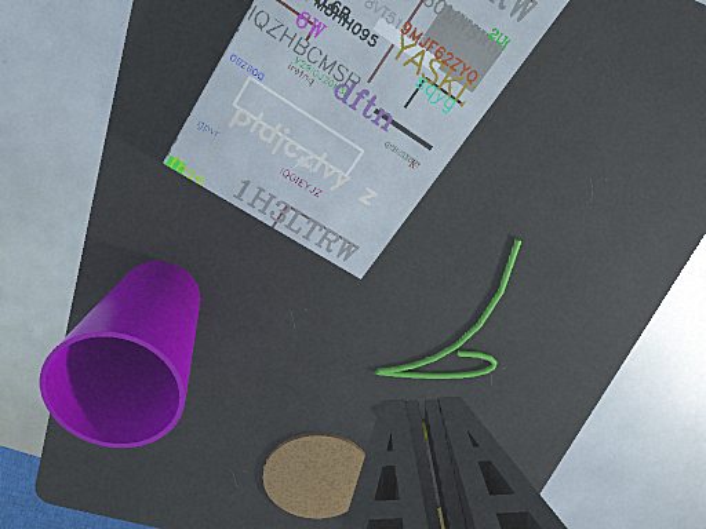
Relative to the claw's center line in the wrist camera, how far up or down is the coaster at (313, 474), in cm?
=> down: 30.8
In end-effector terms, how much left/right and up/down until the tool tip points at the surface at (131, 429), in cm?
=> left: 13.7, down: 17.8
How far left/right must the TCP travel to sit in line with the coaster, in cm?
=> left: 3.7
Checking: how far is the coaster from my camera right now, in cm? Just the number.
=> 51.7
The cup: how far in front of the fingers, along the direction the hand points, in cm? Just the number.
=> 25.6
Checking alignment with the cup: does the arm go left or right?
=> left
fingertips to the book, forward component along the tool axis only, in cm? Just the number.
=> 29.1
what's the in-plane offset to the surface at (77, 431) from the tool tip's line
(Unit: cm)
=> left: 16.2, down: 17.0
